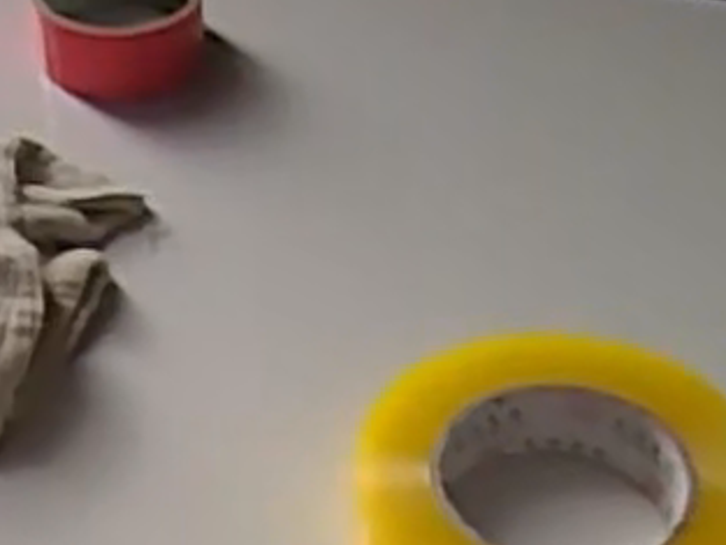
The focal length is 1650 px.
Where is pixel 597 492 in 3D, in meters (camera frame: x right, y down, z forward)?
(0.079, 0.074, 0.561)

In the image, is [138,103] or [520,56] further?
[520,56]

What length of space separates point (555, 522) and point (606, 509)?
0.057ft

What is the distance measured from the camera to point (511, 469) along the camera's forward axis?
22.19 inches

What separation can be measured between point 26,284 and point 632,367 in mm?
216

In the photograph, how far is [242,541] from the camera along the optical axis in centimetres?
228.8

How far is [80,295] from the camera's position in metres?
0.616

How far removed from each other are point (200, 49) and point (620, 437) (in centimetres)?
29.8

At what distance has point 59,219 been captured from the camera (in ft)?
2.125

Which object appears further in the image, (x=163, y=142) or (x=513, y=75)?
(x=513, y=75)

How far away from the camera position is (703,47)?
805 mm

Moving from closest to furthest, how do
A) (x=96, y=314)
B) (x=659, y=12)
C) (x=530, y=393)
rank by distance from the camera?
1. (x=530, y=393)
2. (x=96, y=314)
3. (x=659, y=12)

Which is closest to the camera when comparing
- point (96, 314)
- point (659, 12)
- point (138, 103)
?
point (96, 314)

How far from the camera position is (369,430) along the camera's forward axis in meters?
0.560

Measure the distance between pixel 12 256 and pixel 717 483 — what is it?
0.268 metres

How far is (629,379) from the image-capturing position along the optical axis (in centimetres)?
56.0

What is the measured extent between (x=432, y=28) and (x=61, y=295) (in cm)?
29.3

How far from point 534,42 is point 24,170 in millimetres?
279

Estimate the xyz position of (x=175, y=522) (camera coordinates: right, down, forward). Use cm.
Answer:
(-26.2, 35.0, 228.8)

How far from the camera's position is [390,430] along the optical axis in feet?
1.841

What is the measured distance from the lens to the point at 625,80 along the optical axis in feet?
2.679

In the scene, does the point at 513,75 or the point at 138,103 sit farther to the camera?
the point at 513,75

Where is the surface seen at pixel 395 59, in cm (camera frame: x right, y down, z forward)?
(1.6, -10.6, 83.6)
